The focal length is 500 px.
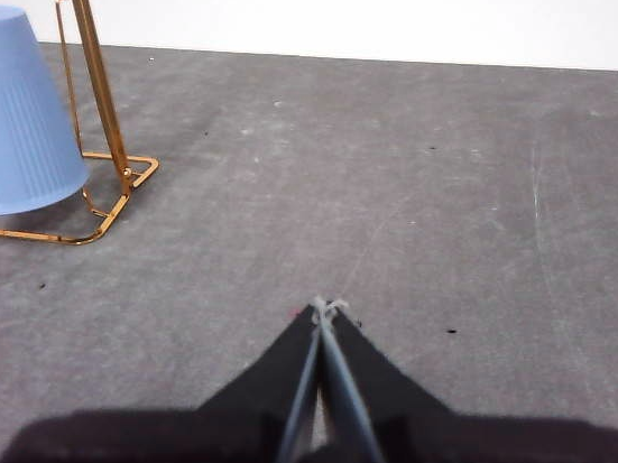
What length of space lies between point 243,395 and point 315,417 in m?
0.170

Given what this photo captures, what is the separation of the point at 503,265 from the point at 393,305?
88 mm

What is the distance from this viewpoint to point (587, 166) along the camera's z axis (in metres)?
0.451

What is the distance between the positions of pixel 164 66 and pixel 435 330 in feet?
1.784

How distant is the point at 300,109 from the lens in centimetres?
56.1

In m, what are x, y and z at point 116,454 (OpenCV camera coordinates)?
(-0.020, 0.023, 0.053)

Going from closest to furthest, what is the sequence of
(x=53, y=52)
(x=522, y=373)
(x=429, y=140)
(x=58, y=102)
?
(x=522, y=373), (x=58, y=102), (x=429, y=140), (x=53, y=52)

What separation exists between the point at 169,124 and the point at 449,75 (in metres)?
0.368

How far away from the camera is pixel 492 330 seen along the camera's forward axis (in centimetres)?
28.8

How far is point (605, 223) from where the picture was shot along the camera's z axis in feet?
1.230

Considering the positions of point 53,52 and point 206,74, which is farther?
point 53,52

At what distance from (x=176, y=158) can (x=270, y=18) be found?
35.1cm

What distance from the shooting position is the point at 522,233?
36.5 cm

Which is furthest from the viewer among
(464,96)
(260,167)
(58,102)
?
(464,96)

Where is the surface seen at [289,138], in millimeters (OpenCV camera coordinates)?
(-19, -92, 499)

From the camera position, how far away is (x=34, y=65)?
29.6cm

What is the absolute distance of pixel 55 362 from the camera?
0.269 meters

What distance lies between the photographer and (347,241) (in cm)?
35.8

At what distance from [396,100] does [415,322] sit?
36.2 centimetres

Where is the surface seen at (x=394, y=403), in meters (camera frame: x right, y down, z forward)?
(0.014, 0.028, 0.082)

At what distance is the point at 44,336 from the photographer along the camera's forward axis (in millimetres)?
284

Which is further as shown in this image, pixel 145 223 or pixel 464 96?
pixel 464 96

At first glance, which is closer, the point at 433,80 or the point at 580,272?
the point at 580,272
